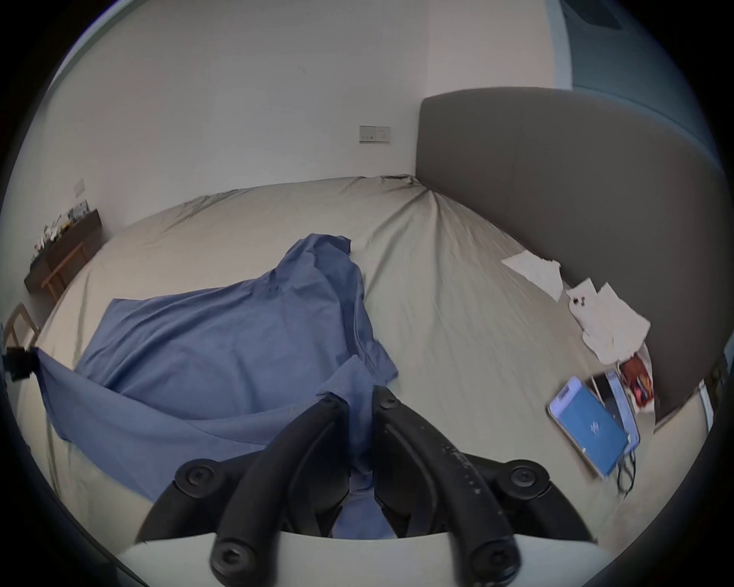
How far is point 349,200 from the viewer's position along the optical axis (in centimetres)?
76.3

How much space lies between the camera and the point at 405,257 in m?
0.450

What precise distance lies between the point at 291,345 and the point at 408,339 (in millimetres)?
157

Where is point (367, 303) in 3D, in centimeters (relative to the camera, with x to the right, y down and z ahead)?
(0.1, 1.5, 34.2)

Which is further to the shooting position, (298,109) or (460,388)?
(298,109)

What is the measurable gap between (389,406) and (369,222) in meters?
0.566

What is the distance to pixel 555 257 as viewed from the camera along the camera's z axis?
1.401 ft

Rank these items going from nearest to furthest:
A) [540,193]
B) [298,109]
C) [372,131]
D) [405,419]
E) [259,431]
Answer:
[405,419] → [259,431] → [540,193] → [298,109] → [372,131]

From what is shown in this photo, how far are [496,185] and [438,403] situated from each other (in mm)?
697

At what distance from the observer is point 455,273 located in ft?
1.360

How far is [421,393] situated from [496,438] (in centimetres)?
10.9

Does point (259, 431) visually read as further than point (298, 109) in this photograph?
No

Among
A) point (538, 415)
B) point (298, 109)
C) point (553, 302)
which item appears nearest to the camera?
point (538, 415)

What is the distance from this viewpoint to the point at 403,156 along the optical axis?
1095 millimetres

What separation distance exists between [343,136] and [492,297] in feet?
3.621

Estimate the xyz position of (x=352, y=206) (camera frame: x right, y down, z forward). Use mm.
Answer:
(-49, -296, 697)

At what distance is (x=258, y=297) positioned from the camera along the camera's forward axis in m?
0.327

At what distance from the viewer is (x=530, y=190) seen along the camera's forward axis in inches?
17.99

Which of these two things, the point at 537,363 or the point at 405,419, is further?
the point at 537,363

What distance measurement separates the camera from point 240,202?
792mm

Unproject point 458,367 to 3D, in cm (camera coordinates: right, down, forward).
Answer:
(11.9, 9.6, 25.7)

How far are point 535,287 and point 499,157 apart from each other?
455 mm

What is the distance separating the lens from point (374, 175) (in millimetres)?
1141
